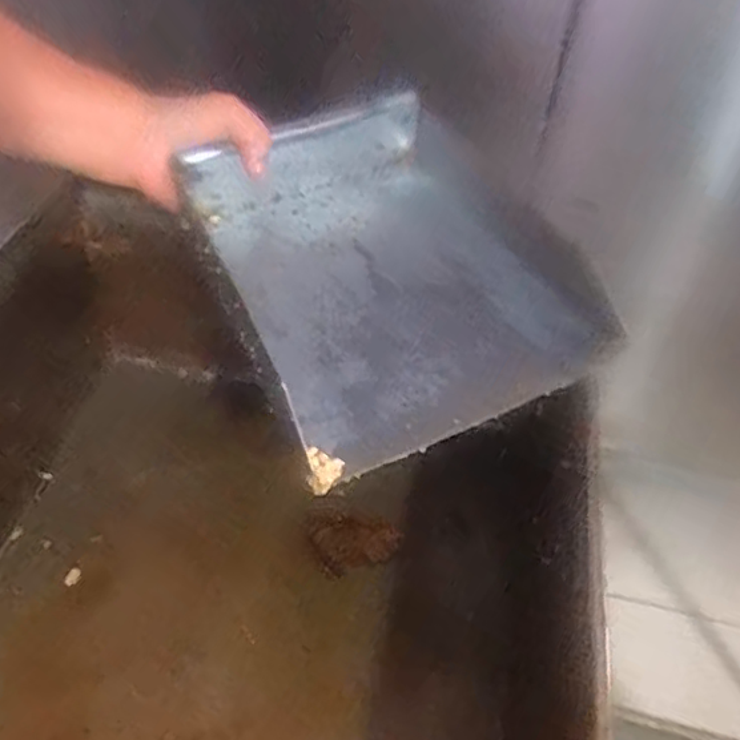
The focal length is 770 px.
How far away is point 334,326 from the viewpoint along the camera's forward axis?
1.672 ft

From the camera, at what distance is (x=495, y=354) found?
0.487 metres

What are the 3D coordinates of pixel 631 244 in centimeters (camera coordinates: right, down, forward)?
(42.8, -20.6, 125.3)

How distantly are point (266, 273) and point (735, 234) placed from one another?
0.821 meters

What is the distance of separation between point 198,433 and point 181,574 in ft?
0.427

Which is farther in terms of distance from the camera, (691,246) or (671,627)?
(671,627)

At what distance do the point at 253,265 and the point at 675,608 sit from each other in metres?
1.358

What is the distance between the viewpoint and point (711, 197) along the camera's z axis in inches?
41.86

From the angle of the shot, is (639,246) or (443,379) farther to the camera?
(639,246)

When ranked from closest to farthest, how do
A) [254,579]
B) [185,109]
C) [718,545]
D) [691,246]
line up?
[185,109] < [254,579] < [691,246] < [718,545]

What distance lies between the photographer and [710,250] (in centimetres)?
114.7

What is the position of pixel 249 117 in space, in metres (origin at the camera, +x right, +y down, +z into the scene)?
(-0.081, -0.170, 0.518)

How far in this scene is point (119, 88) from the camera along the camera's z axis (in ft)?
1.642

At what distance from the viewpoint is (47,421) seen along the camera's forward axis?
646mm

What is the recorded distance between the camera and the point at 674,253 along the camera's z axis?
119.7cm

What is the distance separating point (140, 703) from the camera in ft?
1.759

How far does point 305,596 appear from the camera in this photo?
23.54 inches

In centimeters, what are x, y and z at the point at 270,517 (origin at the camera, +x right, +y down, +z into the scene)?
(-8.3, 12.3, 63.8)

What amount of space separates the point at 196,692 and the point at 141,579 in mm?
107

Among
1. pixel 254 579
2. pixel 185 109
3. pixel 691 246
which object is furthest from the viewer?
pixel 691 246

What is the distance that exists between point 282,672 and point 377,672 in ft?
0.227

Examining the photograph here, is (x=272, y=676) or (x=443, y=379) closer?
(x=443, y=379)

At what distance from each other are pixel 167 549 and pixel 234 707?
0.477ft
